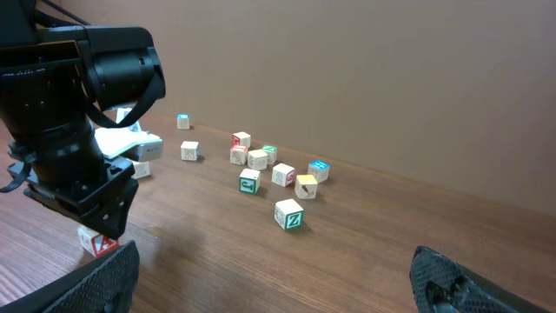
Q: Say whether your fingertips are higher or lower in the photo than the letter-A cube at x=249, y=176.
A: In the photo, the fingertips appear lower than the letter-A cube at x=249, y=176.
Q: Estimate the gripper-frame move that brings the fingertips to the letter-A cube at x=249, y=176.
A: The TCP reaches the letter-A cube at x=249, y=176 after a tool-frame translation of 4.5 cm to the left, 15.7 cm down and 34.2 cm forward.
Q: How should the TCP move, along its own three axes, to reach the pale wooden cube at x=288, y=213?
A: Move the gripper 1.7 cm to the right, 16.3 cm down and 25.0 cm forward.
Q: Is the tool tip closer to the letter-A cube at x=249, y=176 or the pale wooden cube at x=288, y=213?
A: Should be the pale wooden cube.
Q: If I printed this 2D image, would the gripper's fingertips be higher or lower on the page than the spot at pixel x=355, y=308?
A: In the 2D image, the gripper's fingertips appear higher than the spot at pixel x=355, y=308.
